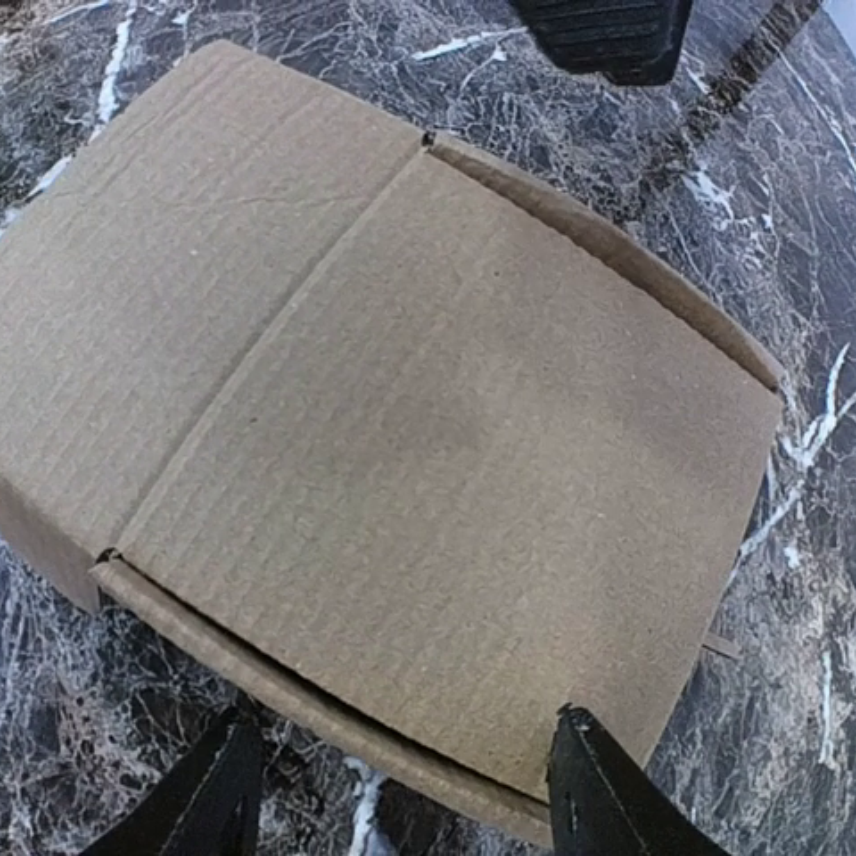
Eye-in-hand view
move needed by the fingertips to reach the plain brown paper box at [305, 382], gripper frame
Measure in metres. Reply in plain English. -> Should be 0.018 m to the left, 0.050 m up and 0.034 m forward.
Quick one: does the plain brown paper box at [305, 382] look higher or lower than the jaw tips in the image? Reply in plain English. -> In the image, the plain brown paper box at [305, 382] appears higher than the jaw tips.
